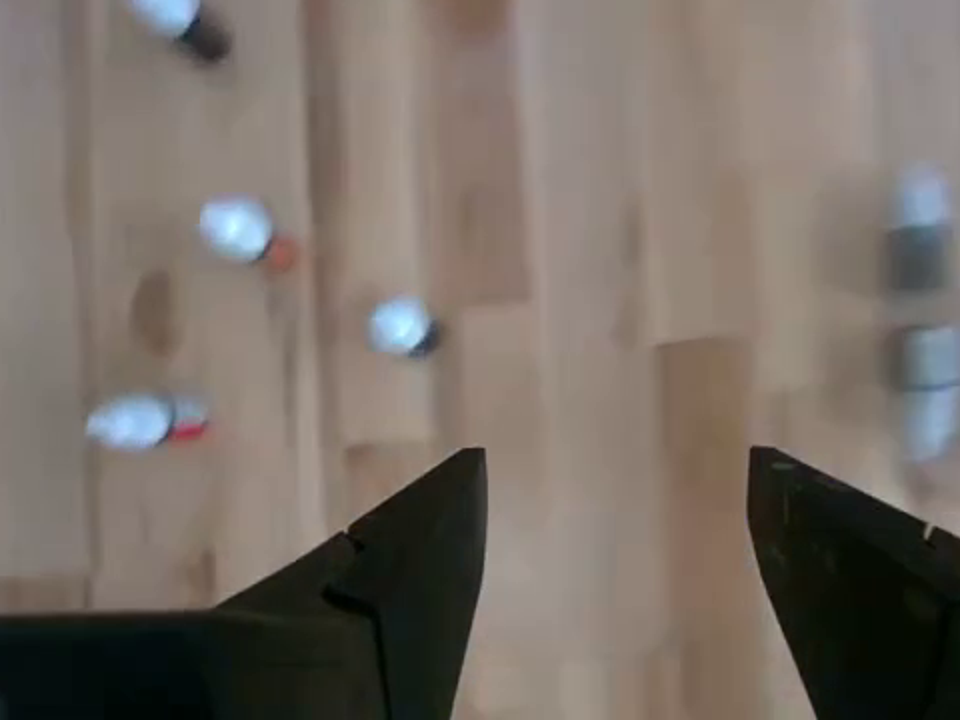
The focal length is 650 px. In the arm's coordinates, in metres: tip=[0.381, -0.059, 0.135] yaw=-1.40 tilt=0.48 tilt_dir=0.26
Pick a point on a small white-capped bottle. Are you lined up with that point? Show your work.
Small white-capped bottle: pixel (141, 421)
Going straight down, the gripper lands at: (607, 453)
Offset right in the picture ~ -0.159 m
Offset up in the picture ~ 0.011 m
Picture right, in the arm's axes = (cos(yaw), sin(yaw)) = (cos(-1.40), sin(-1.40)) = (0.170, -0.985)
Picture up, in the arm's axes = (-sin(yaw), cos(yaw)) = (0.985, 0.170)
Move = offset right * picture right + offset up * picture up = -0.159 * (0.170, -0.985) + 0.011 * (0.985, 0.170) = (-0.016, 0.158) m
New position = tip + move = (0.381, -0.059) + (-0.016, 0.158) = (0.365, 0.099) m
Length of the move = sqrt((-0.016)**2 + 0.158**2) = 0.159 m
Lined up (within 0.02 m)? 0.159 >= 0.02, so no
